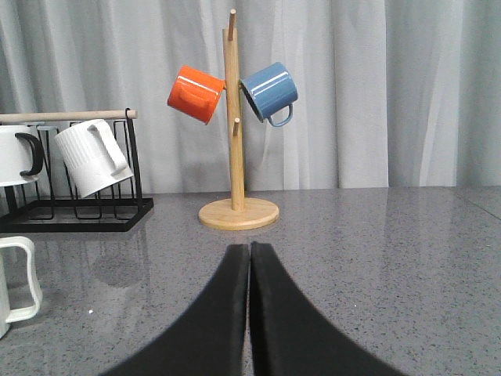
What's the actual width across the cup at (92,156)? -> roughly 77 millimetres
